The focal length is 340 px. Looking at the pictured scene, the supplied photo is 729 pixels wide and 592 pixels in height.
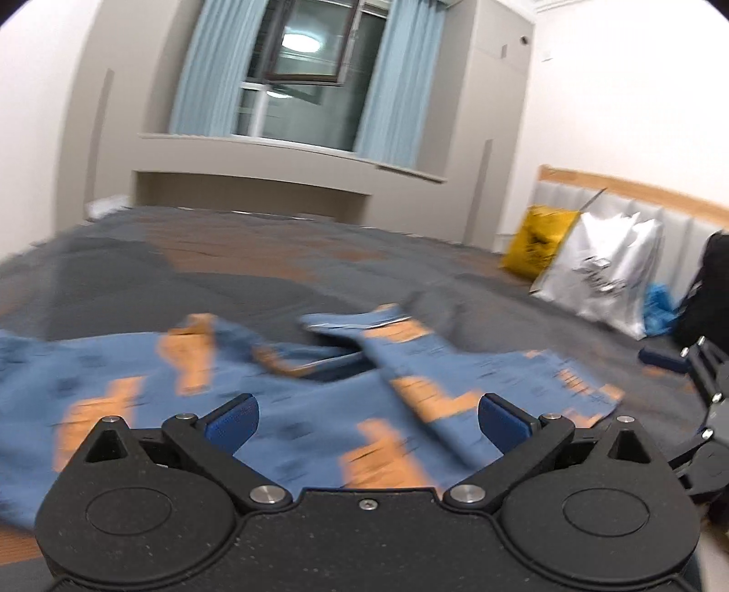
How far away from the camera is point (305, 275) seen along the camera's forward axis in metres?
0.598

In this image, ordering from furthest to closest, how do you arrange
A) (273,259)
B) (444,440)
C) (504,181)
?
(504,181) → (273,259) → (444,440)

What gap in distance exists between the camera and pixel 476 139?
1.961 metres

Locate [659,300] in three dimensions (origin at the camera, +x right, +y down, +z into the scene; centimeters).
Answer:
(103.2, -4.5, 88.7)

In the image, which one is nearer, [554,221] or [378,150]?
[554,221]

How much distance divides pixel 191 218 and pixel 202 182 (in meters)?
1.087

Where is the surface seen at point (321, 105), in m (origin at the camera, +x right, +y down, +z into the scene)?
(-0.395, -1.667, 2.344)

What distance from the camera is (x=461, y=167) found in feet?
6.599

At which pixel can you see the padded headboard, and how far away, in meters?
(638,200), 1.123 meters

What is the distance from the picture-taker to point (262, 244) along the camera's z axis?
76.4 cm

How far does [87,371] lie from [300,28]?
281.4 centimetres

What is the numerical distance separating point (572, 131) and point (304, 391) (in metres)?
2.246

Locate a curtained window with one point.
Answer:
[301, 72]

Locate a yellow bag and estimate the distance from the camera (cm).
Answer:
(533, 246), 98.2 cm

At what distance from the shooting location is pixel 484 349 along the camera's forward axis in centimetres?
44.0

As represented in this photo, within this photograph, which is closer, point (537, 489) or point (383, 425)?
point (537, 489)

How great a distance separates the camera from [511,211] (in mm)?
2178

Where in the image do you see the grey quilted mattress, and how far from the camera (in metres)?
[228, 273], 0.523 metres

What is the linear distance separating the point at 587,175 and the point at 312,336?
172.5 cm

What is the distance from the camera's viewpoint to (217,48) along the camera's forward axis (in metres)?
1.549

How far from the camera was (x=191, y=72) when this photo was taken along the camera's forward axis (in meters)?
1.555

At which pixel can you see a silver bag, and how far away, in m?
[602, 273], 0.692 m
